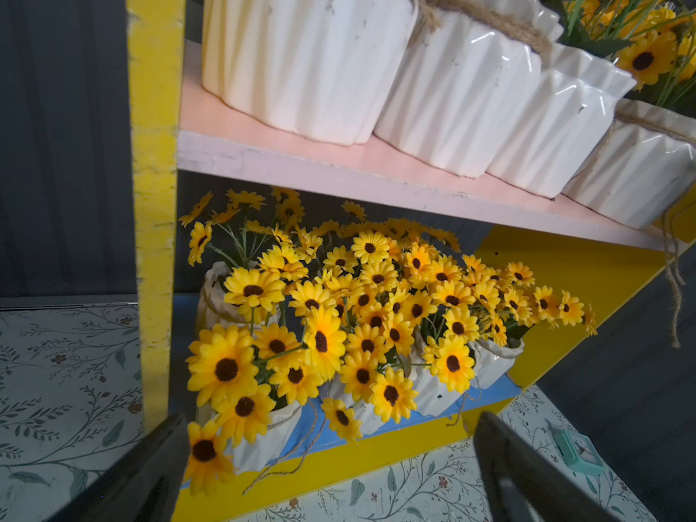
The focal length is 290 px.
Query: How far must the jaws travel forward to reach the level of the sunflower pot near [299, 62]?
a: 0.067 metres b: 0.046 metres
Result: a: 0.067 metres
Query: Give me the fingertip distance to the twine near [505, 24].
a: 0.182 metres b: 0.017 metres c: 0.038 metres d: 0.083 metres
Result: a: 0.182 metres
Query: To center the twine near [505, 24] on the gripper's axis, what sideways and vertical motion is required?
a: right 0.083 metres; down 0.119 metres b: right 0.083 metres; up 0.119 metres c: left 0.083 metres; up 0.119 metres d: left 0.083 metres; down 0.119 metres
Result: b: right 0.083 metres; up 0.119 metres
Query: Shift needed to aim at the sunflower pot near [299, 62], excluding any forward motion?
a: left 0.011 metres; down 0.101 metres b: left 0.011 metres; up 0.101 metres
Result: b: left 0.011 metres; up 0.101 metres
